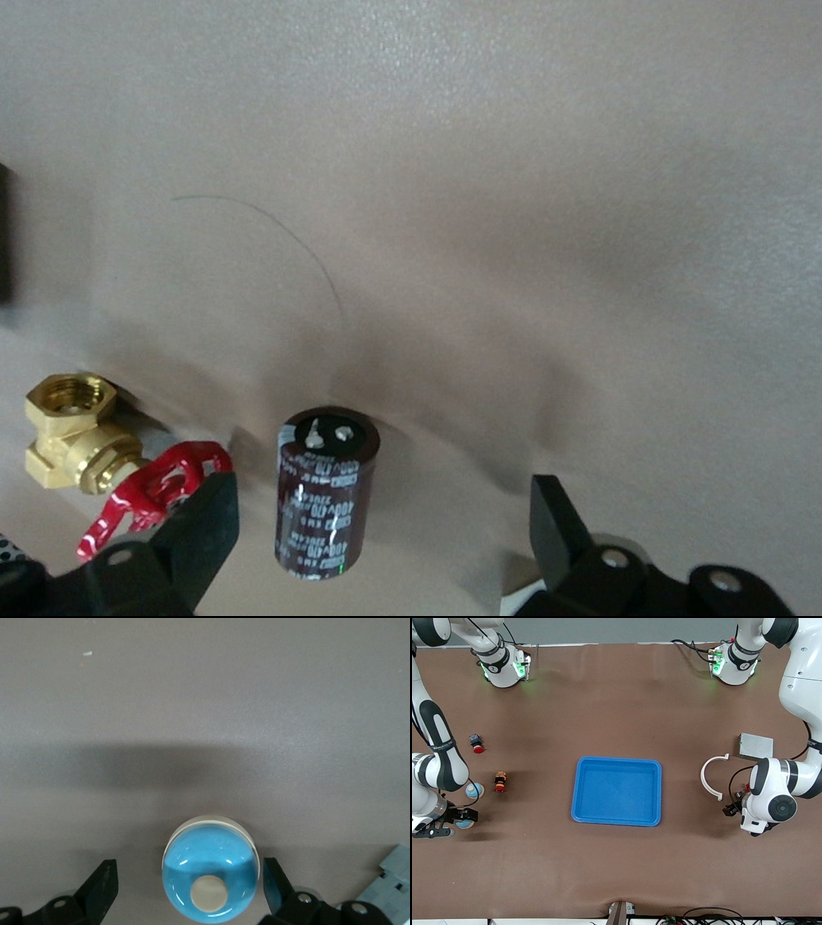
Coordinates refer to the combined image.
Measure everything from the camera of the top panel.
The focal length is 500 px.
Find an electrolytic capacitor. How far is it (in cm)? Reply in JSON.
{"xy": [327, 508], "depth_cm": 14.2}
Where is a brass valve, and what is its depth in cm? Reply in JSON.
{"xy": [111, 468], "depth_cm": 16.6}
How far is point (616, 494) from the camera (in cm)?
15.1
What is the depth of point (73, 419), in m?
0.166
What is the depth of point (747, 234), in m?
0.118
